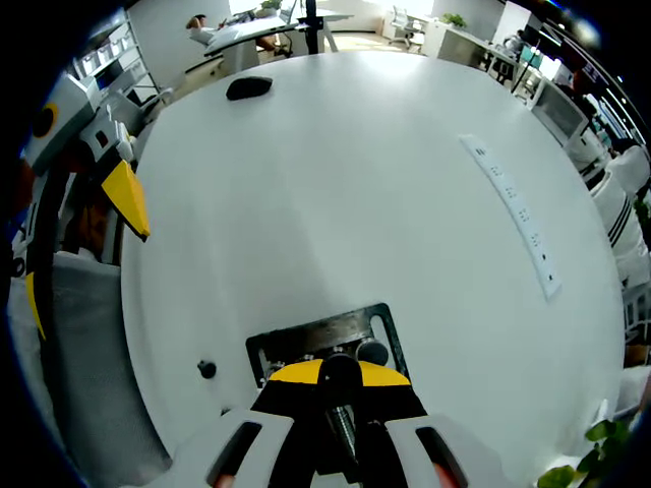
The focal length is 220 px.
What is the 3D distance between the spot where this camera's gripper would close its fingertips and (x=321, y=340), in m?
0.025

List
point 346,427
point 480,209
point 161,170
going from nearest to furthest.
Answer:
point 346,427 < point 480,209 < point 161,170

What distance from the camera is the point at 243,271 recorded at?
0.206m

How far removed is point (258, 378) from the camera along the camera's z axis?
171mm

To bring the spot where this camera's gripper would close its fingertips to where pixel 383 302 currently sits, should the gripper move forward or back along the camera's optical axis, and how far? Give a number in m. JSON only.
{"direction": "forward", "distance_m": 0.074}

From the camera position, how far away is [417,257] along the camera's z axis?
0.214 metres

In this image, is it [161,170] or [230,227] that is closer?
[230,227]

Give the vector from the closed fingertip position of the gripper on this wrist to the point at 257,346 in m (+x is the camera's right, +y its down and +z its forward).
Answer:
(-0.075, 0.018, 0.056)

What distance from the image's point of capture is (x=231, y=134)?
27.1cm

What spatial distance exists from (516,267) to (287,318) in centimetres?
28.8

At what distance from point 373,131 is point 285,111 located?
5.93 inches

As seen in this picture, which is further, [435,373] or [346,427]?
[435,373]

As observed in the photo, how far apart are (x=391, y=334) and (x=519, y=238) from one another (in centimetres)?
23.8

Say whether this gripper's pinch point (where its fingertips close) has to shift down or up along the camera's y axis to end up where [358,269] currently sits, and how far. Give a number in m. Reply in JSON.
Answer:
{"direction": "up", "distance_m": 0.053}

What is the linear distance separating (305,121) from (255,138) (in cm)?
7.9

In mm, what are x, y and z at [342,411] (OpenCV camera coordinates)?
(6, 116, 138)

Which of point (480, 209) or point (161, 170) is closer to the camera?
point (480, 209)

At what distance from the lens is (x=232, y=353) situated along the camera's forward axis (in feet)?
0.596

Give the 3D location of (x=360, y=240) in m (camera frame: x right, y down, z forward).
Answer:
(0.026, -0.021, 0.218)

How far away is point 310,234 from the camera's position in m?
0.219

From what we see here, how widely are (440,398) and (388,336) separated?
0.094 meters

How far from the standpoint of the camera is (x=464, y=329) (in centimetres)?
19.1

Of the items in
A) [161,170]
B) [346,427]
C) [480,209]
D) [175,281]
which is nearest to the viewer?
[346,427]

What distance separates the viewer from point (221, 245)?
215mm

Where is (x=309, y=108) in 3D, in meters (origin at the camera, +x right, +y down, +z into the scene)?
(-0.041, -0.250, 0.289)

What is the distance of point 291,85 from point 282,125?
0.148 metres

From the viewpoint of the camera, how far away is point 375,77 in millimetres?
335
